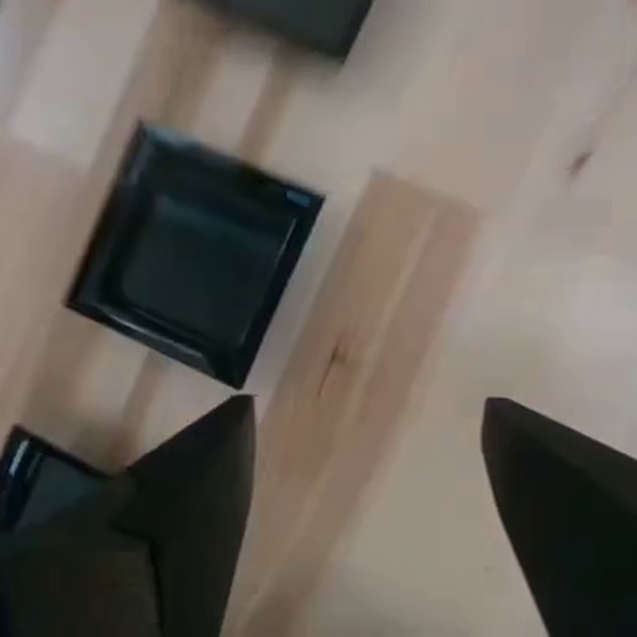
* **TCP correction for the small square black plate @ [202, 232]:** 47 mm to the left / 18 mm up
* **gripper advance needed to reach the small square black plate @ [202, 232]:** 84 mm
